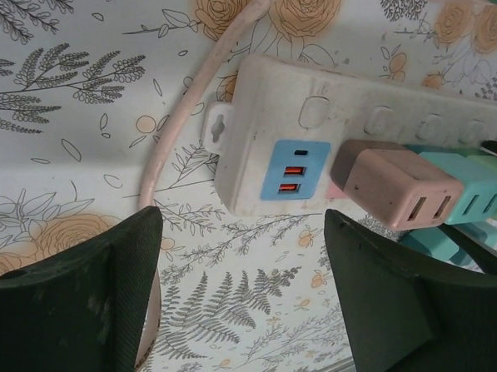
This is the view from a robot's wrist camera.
Counting pixel rows from the top of the image, which of the teal cube at x=485, y=192 or the power strip at x=290, y=110 has the higher row index?
The teal cube
Counting pixel rows from the top of the image, which of the teal cube at x=485, y=192 or the power strip at x=290, y=110 has the higher row index?
The teal cube
In the picture, if the power strip at x=290, y=110 slid a little to the right, would the sideways gap between the power strip at x=290, y=110 and the teal cube at x=485, y=192 widen?
No
